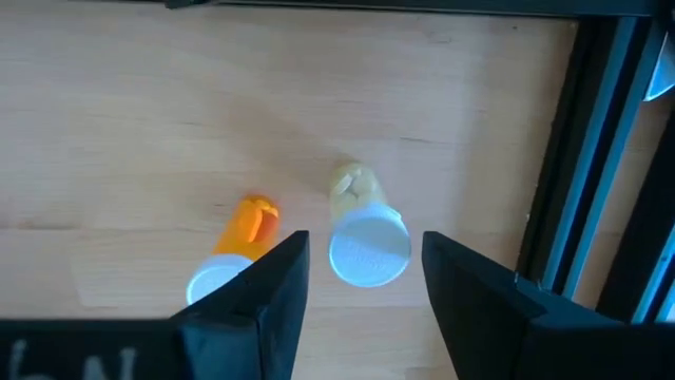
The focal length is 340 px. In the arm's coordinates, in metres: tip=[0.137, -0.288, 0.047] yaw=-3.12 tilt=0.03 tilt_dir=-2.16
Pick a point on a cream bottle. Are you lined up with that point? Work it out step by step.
Cream bottle: pixel (366, 234)
Where the gripper would land: (368, 245)
Offset right in the image: about -0.001 m
Offset up in the image: about 0.008 m
Image right, in the arm's axes = (cos(yaw), sin(yaw)) = (cos(-3.12), sin(-3.12)) = (-1.000, -0.022)
Image up, in the arm's axes = (-sin(yaw), cos(yaw)) = (0.022, -1.000)
Move = offset right * image right + offset up * image up = -0.001 * (-1.000, -0.022) + 0.008 * (0.022, -1.000) = (0.001, -0.008) m
New position = tip + move = (0.137, -0.288) + (0.001, -0.008) = (0.138, -0.296) m
Length of the move = sqrt(0.001^2 + (-0.008)^2) = 0.008 m
Lined up (within 0.02 m)? 0.008 < 0.02, so yes
